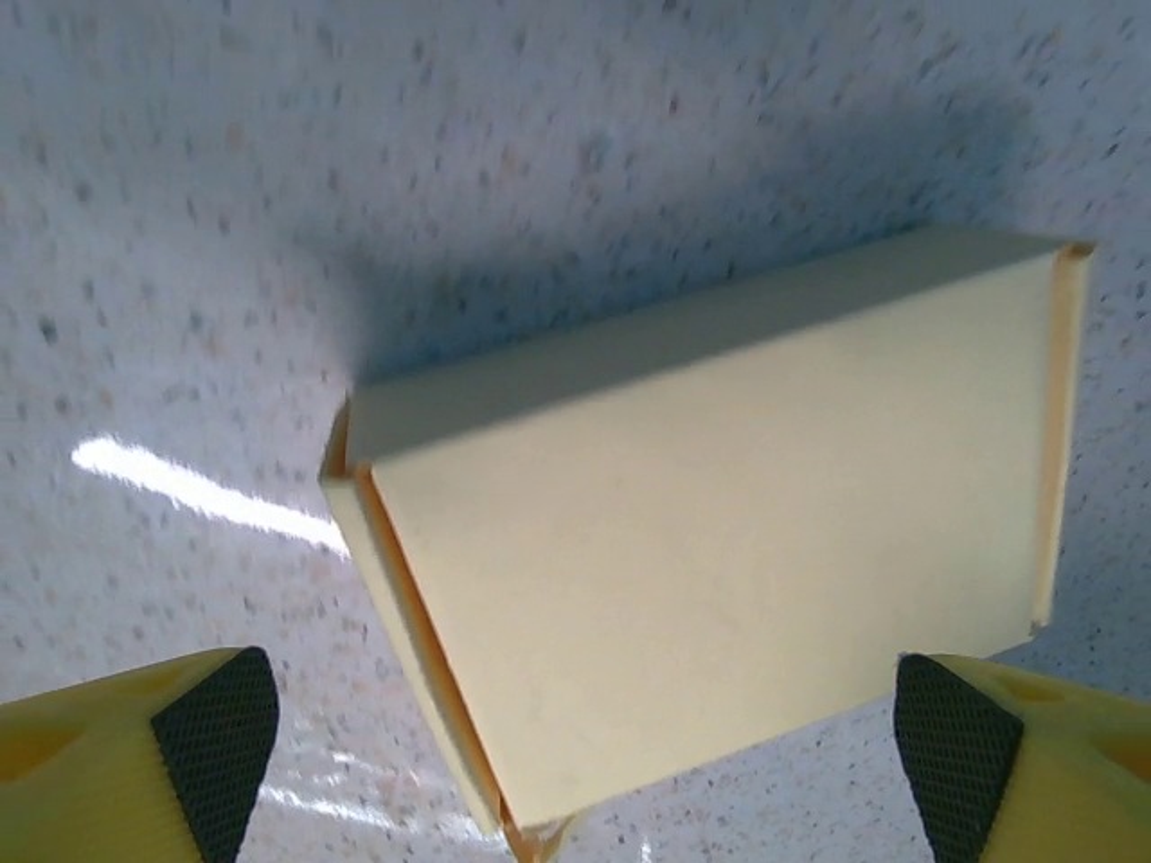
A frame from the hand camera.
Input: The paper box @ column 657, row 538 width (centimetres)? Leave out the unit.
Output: 10.8
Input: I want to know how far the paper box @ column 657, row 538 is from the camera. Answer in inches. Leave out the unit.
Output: 5.5
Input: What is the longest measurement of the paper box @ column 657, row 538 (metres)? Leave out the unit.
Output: 0.153
